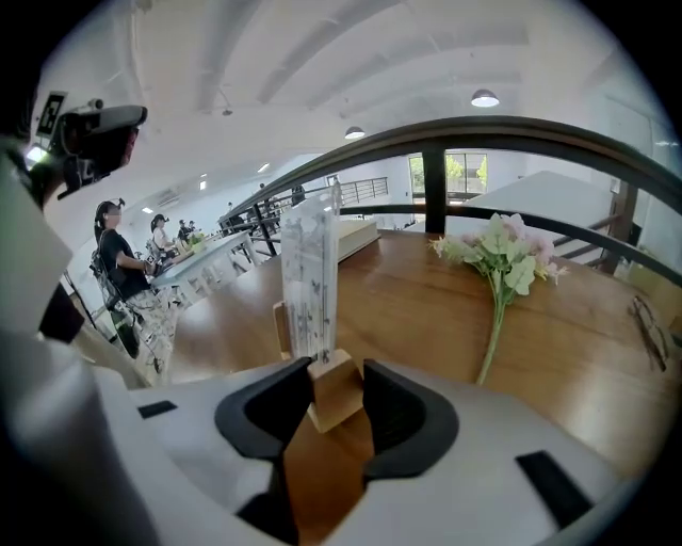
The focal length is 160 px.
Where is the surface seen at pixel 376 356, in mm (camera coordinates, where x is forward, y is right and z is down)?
(144, 35, 75)

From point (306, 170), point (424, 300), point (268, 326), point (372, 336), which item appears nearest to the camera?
point (372, 336)

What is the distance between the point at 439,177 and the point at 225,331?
59.3 centimetres

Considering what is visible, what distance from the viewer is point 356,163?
48.2 centimetres

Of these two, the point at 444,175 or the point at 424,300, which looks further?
the point at 444,175

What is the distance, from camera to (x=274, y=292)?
0.308 m

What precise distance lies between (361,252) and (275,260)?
0.275 metres

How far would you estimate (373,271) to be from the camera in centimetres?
28.5

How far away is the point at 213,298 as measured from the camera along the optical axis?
352 mm

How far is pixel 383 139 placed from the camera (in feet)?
1.232

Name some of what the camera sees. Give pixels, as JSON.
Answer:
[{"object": "small wooden block", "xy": [336, 392]}, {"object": "clear upright card holder", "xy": [309, 257]}]

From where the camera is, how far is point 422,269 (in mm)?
253

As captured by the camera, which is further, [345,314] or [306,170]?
[306,170]

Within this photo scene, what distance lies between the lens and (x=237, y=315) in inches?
10.53

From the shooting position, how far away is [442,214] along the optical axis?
39.1cm

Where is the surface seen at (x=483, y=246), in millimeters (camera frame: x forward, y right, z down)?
(187, 209, -46)

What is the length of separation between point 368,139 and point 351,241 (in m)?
0.363

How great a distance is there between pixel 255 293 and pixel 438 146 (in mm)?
564
